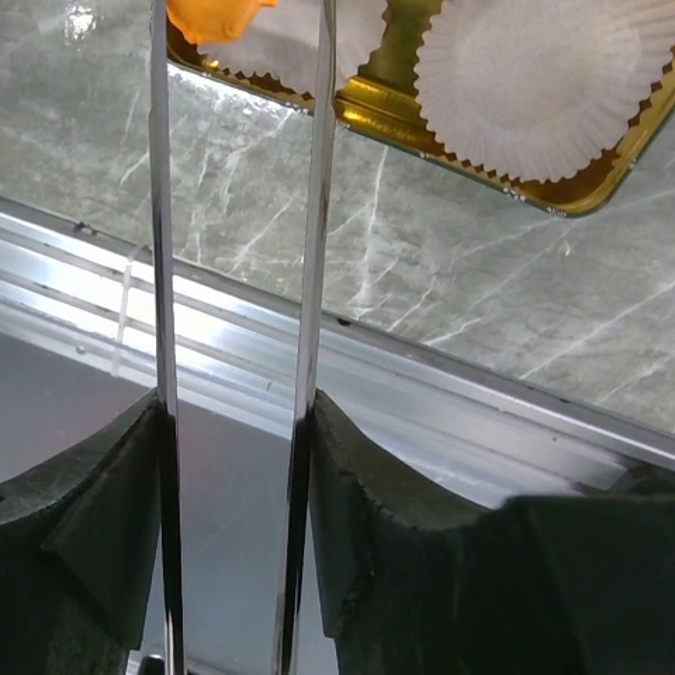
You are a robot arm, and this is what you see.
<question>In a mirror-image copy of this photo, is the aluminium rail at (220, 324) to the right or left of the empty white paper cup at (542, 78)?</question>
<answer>right</answer>
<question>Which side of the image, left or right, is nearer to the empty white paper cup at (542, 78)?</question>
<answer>right</answer>
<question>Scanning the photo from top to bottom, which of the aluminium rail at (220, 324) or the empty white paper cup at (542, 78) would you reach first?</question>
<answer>the empty white paper cup</answer>
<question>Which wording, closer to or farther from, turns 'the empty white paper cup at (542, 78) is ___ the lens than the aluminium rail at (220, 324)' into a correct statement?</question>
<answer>closer to</answer>
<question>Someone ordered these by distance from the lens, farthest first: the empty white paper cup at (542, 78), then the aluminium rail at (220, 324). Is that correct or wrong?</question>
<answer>wrong</answer>
